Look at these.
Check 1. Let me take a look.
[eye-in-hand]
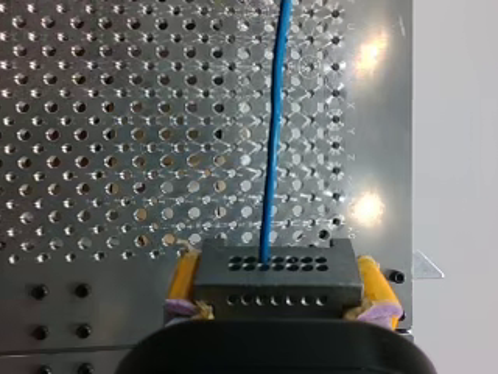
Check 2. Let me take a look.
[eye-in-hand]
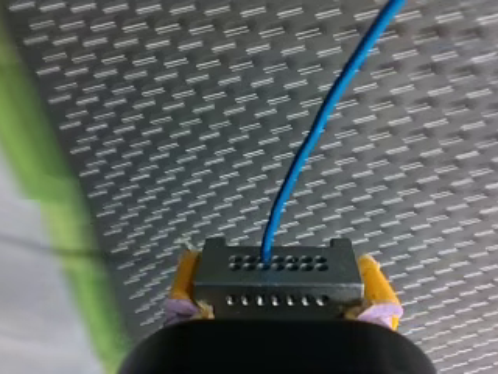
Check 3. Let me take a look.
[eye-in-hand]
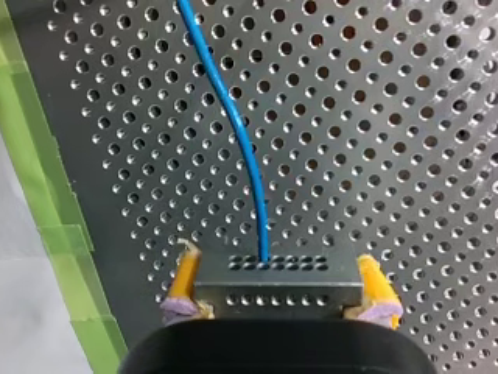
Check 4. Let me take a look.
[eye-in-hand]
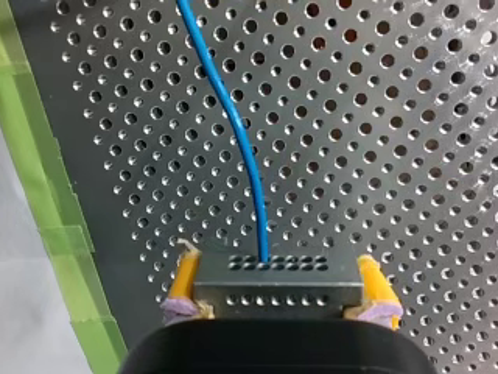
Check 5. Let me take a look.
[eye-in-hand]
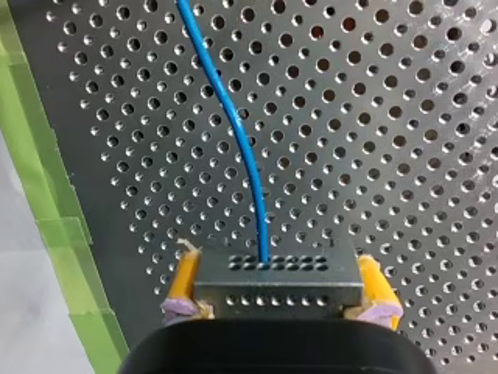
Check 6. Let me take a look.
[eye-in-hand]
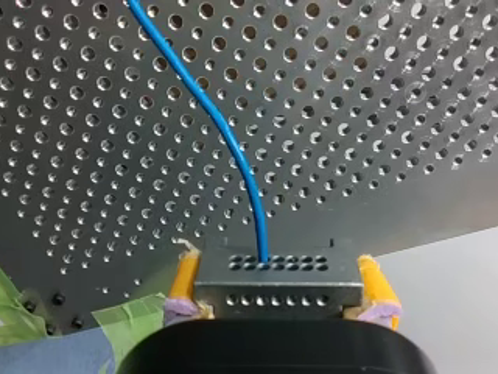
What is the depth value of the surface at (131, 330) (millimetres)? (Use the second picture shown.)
481 mm
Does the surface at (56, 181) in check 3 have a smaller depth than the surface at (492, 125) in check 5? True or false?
false
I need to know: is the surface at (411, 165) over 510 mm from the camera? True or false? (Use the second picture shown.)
false
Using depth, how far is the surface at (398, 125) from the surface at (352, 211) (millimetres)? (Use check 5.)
69 mm
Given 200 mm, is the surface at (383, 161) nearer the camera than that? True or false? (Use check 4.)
false
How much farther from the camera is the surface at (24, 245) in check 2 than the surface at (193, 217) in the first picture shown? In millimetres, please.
81 mm
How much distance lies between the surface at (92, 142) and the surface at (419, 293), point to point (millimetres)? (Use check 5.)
272 mm
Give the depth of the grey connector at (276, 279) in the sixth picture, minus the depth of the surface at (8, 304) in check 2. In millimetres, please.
-410 mm
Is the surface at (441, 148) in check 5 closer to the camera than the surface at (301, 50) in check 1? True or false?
true
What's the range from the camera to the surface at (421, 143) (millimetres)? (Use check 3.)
308 mm
